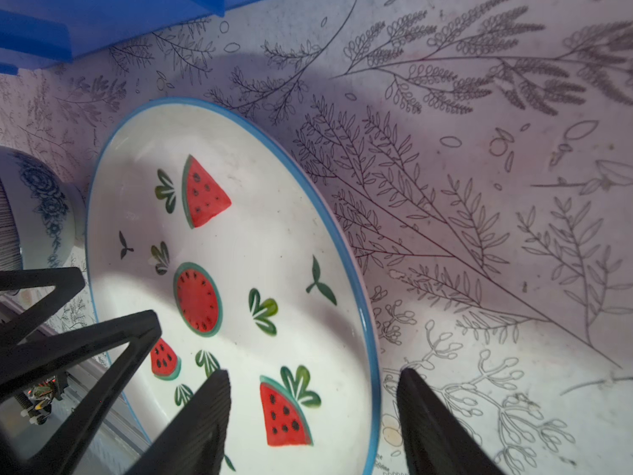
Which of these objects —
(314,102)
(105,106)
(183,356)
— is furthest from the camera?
(105,106)

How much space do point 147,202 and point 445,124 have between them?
16.5 centimetres

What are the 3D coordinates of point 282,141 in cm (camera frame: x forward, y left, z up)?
(14.9, 1.8, 4.8)

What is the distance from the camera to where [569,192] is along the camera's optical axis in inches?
3.98

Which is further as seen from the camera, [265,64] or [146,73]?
[146,73]

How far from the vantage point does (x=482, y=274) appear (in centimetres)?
12.0

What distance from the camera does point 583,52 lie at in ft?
0.299

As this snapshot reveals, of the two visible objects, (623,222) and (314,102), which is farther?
(314,102)

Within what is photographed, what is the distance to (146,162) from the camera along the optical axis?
6.23 inches

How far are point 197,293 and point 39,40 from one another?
182 mm

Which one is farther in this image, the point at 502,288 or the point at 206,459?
the point at 502,288

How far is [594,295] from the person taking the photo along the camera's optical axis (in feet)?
0.342

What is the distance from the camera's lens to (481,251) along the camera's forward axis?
0.118 m

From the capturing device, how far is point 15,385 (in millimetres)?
97

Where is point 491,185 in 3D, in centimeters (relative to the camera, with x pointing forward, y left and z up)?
(11.1, -6.8, 1.9)

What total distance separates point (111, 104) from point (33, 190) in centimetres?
8.3

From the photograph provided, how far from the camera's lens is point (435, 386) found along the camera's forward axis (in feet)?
0.459

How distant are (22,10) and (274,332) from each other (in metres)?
0.192

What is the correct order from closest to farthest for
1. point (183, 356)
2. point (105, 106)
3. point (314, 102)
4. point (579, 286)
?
1. point (579, 286)
2. point (314, 102)
3. point (183, 356)
4. point (105, 106)

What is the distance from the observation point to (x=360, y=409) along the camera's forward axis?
122 millimetres

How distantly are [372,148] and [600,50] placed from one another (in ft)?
0.258

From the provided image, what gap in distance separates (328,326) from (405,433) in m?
0.047

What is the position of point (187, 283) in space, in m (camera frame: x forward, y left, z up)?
(0.171, 0.077, -0.025)
